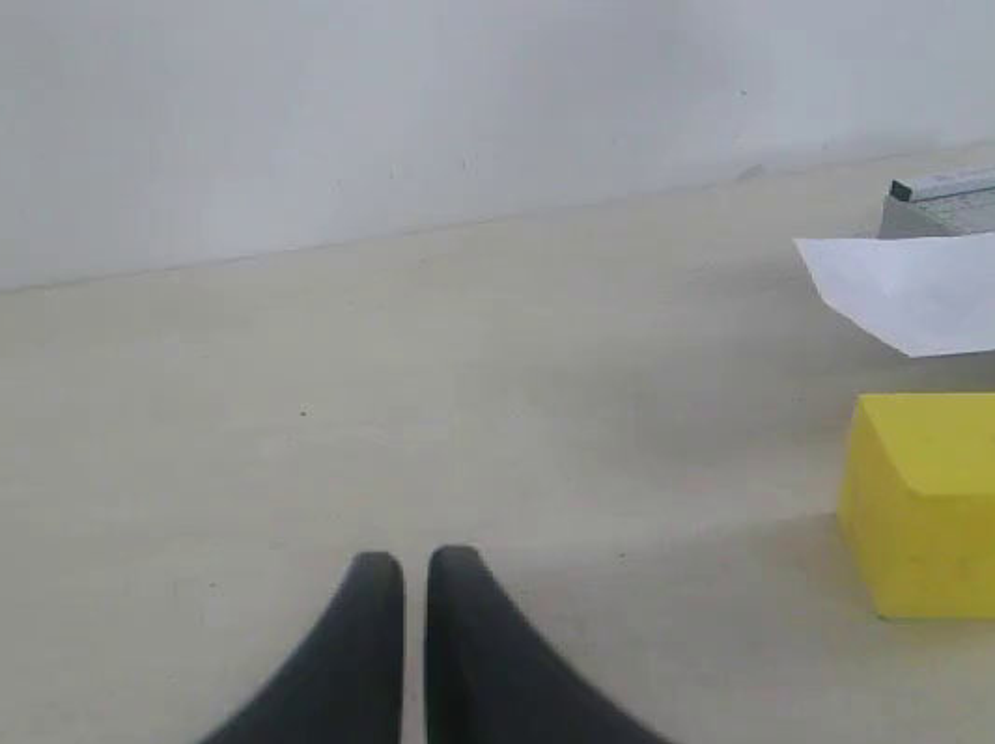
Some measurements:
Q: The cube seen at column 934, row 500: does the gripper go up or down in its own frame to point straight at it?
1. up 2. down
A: 2. down
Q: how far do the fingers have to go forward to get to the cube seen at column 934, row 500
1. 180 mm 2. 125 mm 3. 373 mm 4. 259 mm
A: 1. 180 mm
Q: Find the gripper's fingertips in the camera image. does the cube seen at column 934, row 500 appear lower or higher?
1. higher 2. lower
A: 1. higher
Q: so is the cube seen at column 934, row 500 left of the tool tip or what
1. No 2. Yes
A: 1. No
